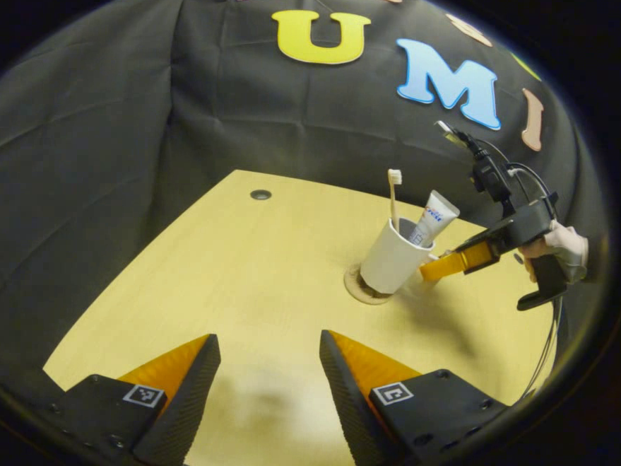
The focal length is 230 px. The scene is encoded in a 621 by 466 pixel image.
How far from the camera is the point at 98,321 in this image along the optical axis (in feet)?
0.712

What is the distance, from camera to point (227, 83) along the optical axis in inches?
23.73

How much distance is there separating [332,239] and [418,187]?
458 mm

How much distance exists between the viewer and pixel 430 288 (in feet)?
1.420

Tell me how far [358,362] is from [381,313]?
290mm

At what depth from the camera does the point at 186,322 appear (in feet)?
0.913

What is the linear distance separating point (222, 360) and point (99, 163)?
81.7 cm

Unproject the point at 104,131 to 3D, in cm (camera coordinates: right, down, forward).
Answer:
(-67.7, -41.6, 45.2)

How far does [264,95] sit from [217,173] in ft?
1.366

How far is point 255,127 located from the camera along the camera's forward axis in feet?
2.333

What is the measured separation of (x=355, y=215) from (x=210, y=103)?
695 mm

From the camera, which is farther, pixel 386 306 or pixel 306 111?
pixel 306 111

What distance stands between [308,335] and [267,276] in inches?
5.63

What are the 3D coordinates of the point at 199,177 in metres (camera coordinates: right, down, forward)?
(-0.477, -0.285, 0.878)

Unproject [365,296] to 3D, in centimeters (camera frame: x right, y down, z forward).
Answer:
(10.1, 12.6, 38.2)

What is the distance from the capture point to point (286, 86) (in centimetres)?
59.7

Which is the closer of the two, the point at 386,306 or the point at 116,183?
the point at 386,306

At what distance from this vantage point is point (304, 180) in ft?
2.476

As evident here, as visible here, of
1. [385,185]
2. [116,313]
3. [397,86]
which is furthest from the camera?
[385,185]

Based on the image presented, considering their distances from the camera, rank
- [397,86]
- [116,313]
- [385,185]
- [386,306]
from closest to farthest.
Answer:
[116,313]
[386,306]
[397,86]
[385,185]

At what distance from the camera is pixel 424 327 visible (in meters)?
0.349

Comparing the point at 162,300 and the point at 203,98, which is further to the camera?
the point at 203,98

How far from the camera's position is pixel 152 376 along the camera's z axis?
0.068 m
